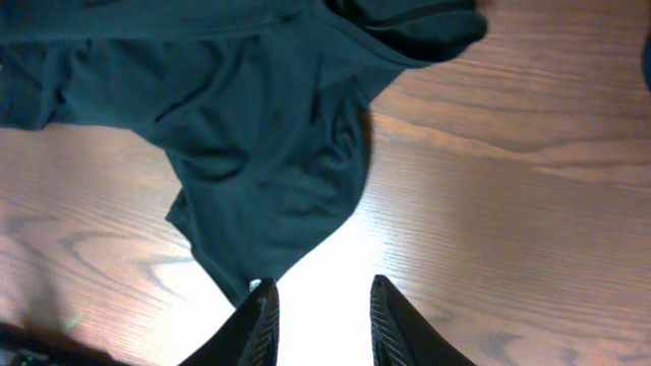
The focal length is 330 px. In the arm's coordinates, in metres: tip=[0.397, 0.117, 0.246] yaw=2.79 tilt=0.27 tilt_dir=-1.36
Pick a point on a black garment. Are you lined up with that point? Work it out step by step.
Black garment: pixel (242, 80)
Where the gripper would land: (358, 168)
Error right in the image ≈ -0.121 m
Error up in the image ≈ 0.086 m
Image right, in the arm's axes = (cos(yaw), sin(yaw)) = (cos(2.79), sin(2.79)) = (-0.939, 0.344)
Image up, in the arm's axes = (-sin(yaw), cos(yaw)) = (-0.344, -0.939)
Move = error right × image right + error up × image up = -0.121 × (-0.939, 0.344) + 0.086 × (-0.344, -0.939) = (0.084, -0.122) m
Target = tip + move = (0.397, 0.117) + (0.084, -0.122) = (0.481, -0.005) m
Distance to move = √(0.084² + (-0.122)²) = 0.148 m
Lined up (within 0.02 m)? 0.148 ≥ 0.02, so no
